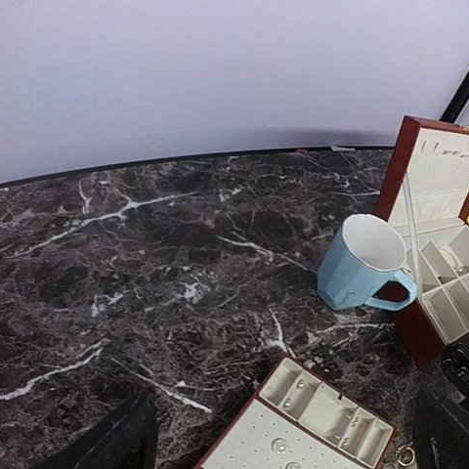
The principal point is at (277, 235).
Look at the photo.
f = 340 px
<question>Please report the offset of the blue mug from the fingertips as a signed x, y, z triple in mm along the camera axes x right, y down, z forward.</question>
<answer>(112, -39, 296)</answer>
